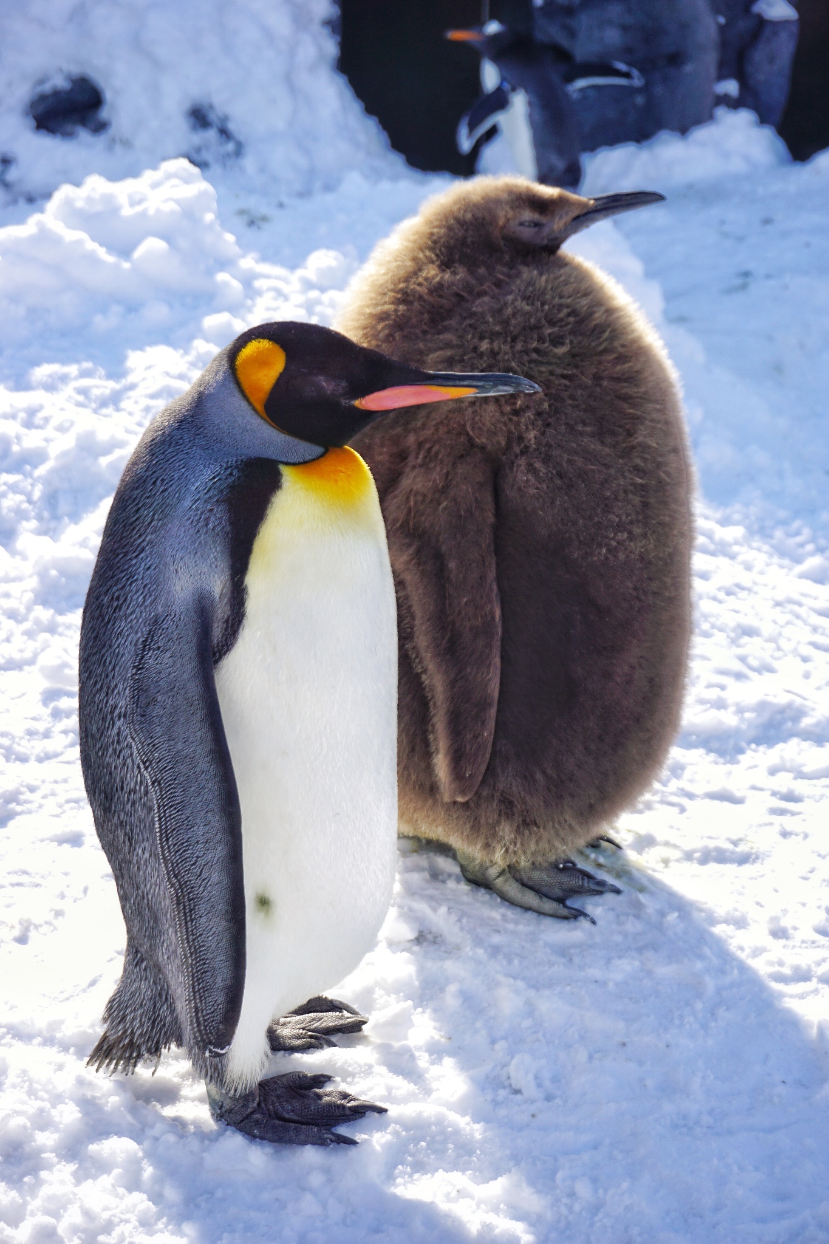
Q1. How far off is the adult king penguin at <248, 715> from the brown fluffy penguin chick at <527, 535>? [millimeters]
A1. Roughly 411 millimeters.

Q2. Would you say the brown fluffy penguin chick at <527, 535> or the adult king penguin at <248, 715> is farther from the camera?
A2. The brown fluffy penguin chick is the more distant one.

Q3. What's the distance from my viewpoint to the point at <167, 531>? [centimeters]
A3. 145.1 centimeters or so.

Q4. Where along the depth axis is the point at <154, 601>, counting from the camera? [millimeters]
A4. I'd estimate 1442 millimeters.

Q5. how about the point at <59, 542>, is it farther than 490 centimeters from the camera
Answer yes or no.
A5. No.

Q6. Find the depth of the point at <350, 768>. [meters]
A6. It's 1.558 meters away.

